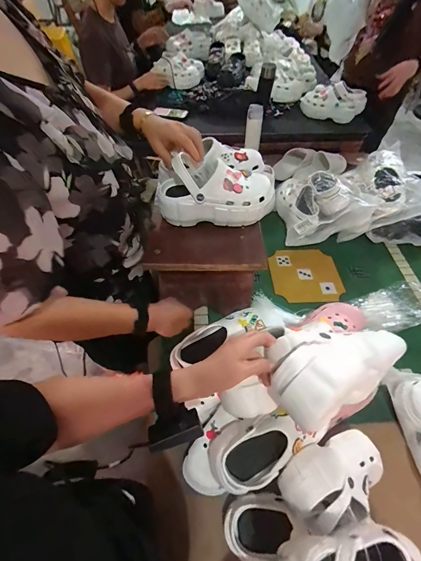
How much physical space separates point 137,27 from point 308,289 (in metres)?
2.157

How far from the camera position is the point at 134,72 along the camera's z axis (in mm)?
1457

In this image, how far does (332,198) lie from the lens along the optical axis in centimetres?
89.5

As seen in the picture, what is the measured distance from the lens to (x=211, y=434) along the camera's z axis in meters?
0.552

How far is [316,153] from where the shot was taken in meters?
1.174

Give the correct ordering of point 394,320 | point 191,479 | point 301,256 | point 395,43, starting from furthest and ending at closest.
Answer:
1. point 395,43
2. point 301,256
3. point 394,320
4. point 191,479

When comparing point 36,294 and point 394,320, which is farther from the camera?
point 394,320

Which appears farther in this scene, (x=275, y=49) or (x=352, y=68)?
(x=275, y=49)

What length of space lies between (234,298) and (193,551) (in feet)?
1.599

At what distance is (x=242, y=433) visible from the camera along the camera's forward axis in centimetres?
48.7

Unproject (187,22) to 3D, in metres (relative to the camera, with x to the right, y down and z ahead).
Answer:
(-0.156, -1.744, 1.917)

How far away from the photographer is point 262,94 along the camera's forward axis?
1.143 m

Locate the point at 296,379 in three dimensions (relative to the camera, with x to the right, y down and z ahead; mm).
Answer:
(104, 119, 341)

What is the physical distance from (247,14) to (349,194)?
141.2 cm

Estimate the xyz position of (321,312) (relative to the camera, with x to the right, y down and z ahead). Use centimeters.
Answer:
(27.6, 7.9, 70.5)

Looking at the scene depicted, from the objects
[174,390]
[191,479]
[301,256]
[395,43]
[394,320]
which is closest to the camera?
[174,390]

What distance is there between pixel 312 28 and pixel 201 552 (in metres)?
2.633

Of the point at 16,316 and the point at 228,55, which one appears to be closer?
the point at 16,316

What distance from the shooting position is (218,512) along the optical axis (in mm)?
542

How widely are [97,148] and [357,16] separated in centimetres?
120.8

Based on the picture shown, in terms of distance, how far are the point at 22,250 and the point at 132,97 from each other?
1.291 meters

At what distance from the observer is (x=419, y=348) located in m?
0.717

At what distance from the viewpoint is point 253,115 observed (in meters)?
1.098
